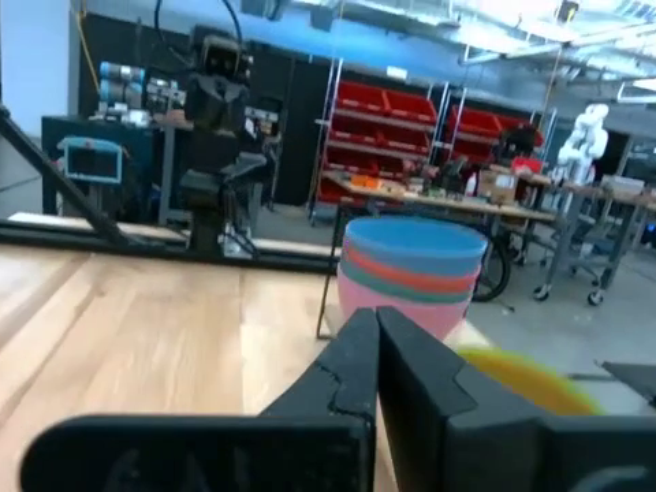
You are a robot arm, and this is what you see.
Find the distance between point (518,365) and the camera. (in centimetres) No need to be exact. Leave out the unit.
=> 35
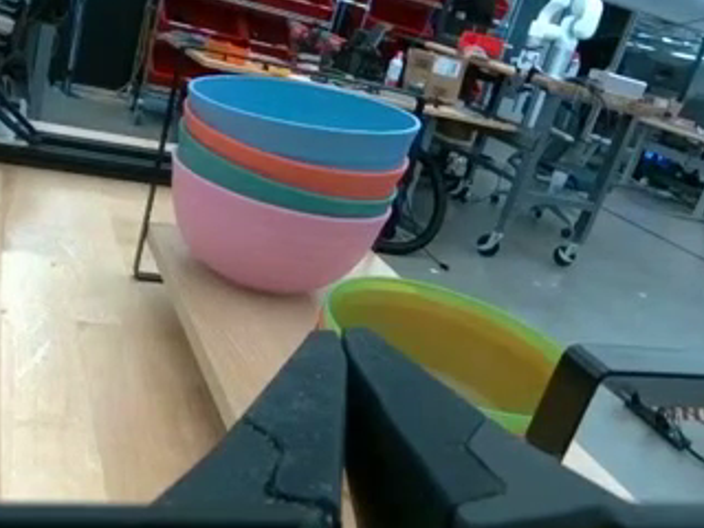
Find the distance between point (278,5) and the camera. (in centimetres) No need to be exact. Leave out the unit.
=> 455
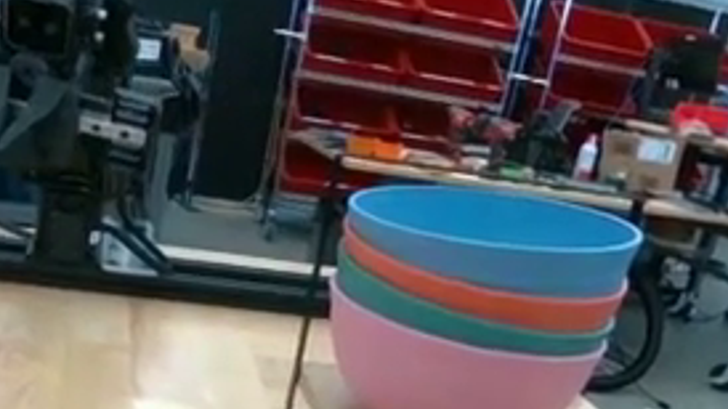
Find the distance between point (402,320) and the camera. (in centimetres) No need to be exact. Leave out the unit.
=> 41
